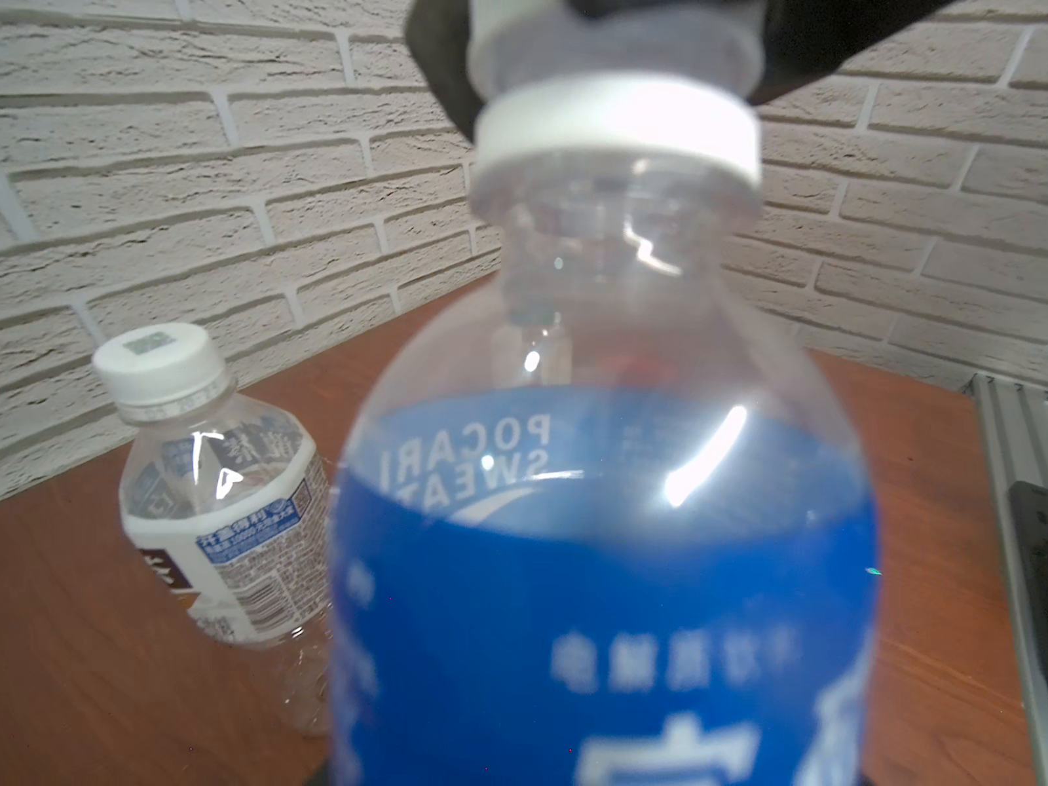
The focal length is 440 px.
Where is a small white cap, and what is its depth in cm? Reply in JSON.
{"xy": [160, 367], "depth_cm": 13.9}
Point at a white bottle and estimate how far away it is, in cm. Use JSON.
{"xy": [222, 484], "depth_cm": 15.4}
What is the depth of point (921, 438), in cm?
47.4
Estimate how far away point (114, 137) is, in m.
0.38
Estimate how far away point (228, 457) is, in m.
0.16
